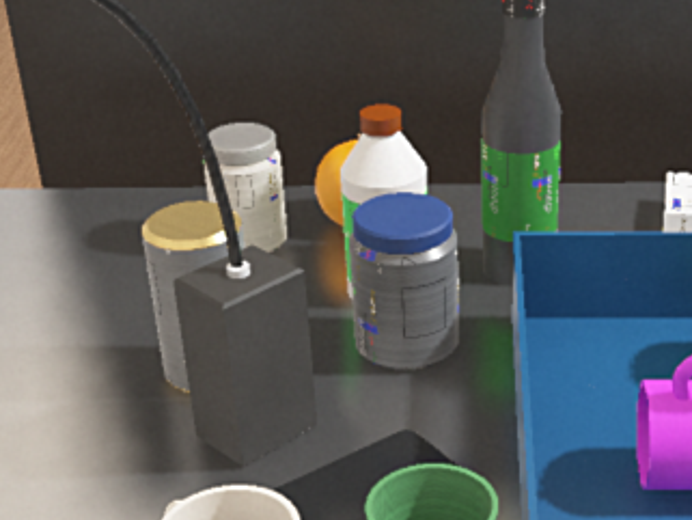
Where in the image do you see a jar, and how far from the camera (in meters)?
(251, 182), 1.052 meters

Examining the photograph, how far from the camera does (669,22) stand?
4.276 feet

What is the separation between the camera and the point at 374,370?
93.2 centimetres

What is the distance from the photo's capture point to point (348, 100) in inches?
53.99

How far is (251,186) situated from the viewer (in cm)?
105.4

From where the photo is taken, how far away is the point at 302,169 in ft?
4.638
